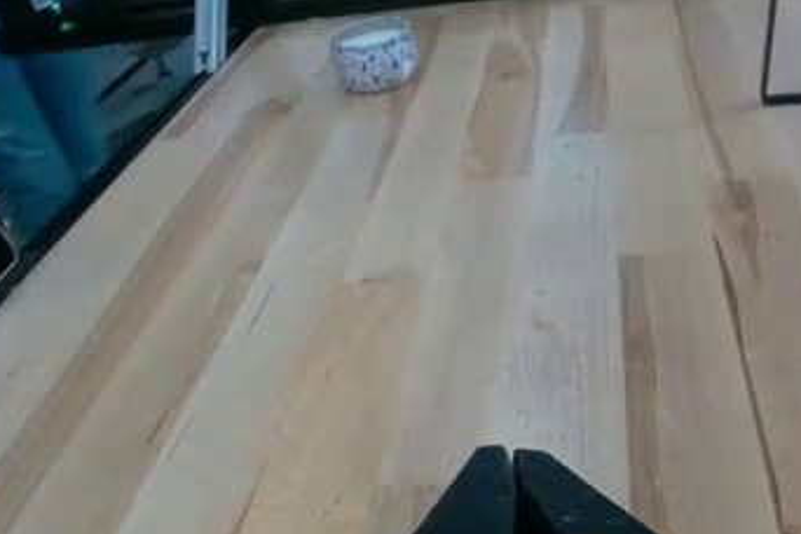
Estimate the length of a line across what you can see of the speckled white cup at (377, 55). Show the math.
Real span ~ 6.2 cm
Edge pixels: (333, 64), (418, 47)
Apparent span = sqrt((418 - 333)**2 + (64 - 47)**2) = 87 px
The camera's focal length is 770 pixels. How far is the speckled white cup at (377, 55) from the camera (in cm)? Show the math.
Depth = focal length * real span / apparent span = 770 * 6.2 / 87 = 54.9 cm
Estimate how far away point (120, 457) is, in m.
0.300
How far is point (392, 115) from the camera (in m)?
0.514
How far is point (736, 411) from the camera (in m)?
0.271
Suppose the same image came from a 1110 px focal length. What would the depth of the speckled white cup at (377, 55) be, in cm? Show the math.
Depth = focal length * real span / apparent span = 1110 * 6.2 / 87 = 79.1 cm
